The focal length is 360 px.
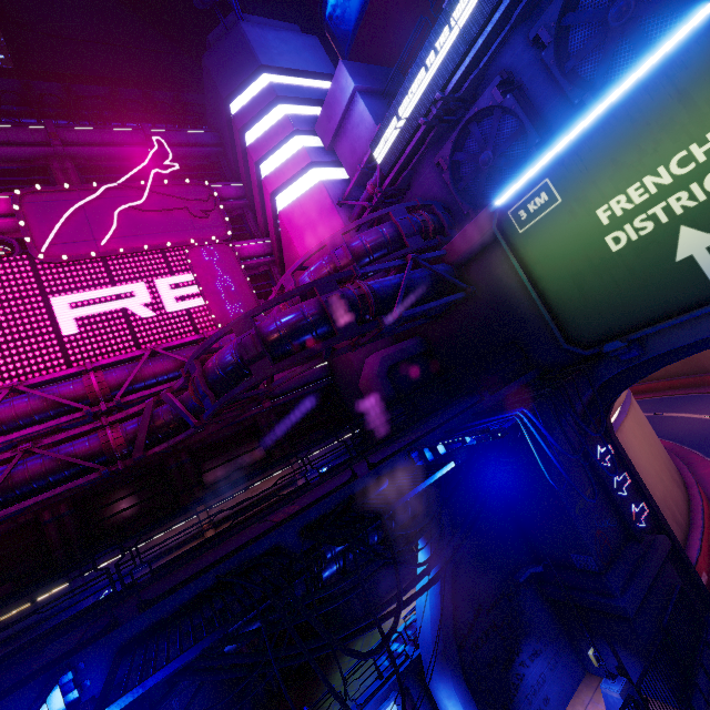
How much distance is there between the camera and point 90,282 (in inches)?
704

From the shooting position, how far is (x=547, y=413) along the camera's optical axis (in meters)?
13.5

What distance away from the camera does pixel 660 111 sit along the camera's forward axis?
8.20 meters

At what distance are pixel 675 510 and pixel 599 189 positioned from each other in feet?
60.5

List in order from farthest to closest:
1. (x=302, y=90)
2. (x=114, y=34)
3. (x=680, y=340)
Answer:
1. (x=114, y=34)
2. (x=302, y=90)
3. (x=680, y=340)

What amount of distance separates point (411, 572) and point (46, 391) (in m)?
20.9

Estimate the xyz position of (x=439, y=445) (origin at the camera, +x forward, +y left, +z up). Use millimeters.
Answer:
(8445, -2019, -2151)

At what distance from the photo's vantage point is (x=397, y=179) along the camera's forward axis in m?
18.8

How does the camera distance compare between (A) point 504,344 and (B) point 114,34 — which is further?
(B) point 114,34

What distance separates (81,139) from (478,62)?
22.6 meters

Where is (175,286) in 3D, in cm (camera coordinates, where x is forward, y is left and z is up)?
(1967, 993, 378)

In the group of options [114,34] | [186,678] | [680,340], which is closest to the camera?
[186,678]

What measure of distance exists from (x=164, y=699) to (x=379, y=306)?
36.6 feet

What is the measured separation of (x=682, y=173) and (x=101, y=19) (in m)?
60.7

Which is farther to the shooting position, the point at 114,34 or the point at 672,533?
the point at 114,34

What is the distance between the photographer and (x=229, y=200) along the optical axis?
24609 mm

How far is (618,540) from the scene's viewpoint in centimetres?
1466

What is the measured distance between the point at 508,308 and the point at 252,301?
14.4 metres

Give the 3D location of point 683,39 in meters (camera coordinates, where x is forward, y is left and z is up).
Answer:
(7.51, -6.96, 6.68)

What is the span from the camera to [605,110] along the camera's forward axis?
29.1ft

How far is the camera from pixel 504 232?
12.0 metres

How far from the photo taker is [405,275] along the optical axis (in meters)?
12.7

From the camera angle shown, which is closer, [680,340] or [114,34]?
[680,340]
